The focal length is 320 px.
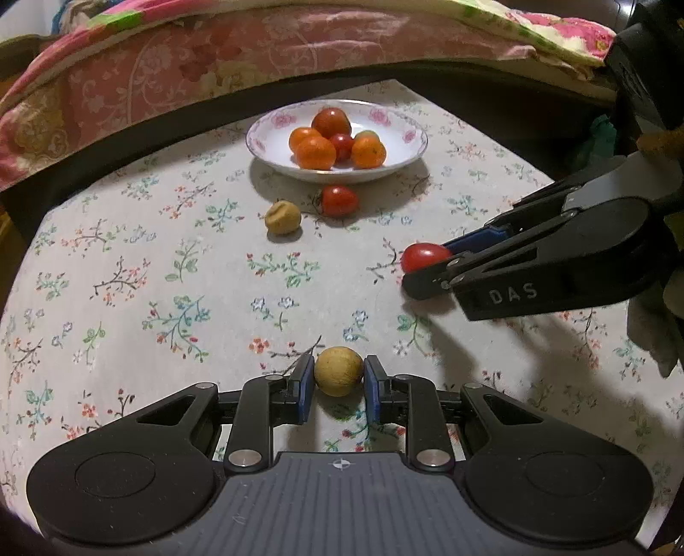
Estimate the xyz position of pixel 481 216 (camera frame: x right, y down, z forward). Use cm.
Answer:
(12.7, -6.7, 26.7)

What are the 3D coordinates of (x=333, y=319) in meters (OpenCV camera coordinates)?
(-0.005, 0.018, 0.196)

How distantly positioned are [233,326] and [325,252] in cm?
8.6

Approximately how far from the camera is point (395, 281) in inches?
8.54

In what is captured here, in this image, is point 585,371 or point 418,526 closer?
point 418,526

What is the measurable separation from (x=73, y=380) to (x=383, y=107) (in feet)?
1.321

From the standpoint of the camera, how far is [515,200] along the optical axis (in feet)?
0.939

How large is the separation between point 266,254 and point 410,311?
0.358 ft

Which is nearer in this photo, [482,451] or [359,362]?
[482,451]

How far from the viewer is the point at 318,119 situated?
29.5cm

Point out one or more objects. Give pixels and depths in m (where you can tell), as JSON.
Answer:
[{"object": "loose tomato", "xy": [338, 200], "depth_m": 0.243}, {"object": "small yellow fruit", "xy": [337, 370], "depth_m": 0.140}, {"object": "wrinkled yellow fruit", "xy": [281, 218], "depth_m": 0.228}, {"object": "white flowered bowl", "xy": [406, 159]}]

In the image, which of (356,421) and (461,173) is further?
(461,173)

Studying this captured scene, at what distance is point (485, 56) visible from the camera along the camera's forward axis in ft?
1.423

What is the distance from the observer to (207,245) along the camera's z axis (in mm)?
233

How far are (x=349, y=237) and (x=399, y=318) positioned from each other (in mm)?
79

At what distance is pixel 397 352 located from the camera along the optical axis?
0.600 ft

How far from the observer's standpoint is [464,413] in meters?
0.090

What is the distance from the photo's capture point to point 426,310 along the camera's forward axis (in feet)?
0.664
